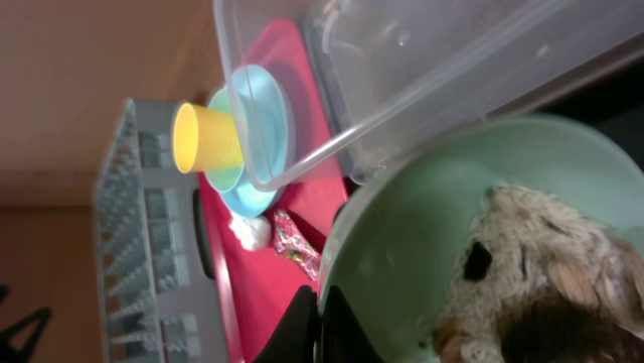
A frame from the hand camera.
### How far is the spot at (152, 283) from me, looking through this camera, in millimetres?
Approximately 441 millimetres.

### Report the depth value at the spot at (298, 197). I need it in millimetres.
Approximately 349 millimetres.

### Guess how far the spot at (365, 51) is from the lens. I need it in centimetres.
Approximately 28 centimetres.

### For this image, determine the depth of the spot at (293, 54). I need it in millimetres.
Approximately 304 millimetres.

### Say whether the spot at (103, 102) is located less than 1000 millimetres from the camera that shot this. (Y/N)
Y.

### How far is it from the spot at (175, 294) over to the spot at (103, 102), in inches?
Approximately 21 inches.

